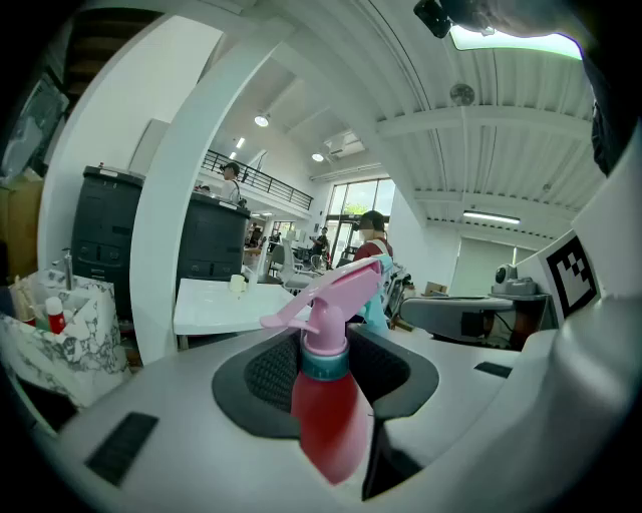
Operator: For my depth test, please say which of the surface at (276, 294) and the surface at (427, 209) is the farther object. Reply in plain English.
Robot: When the surface at (276, 294) and the surface at (427, 209) are compared by camera distance, the farther is the surface at (427, 209).
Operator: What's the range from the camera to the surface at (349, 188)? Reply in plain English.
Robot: Measured from the camera, the surface at (349, 188) is 6.49 m away.
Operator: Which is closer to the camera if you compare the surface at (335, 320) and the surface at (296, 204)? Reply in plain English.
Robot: Checking the surface at (335, 320) against the surface at (296, 204), the one with less depth is the surface at (335, 320).
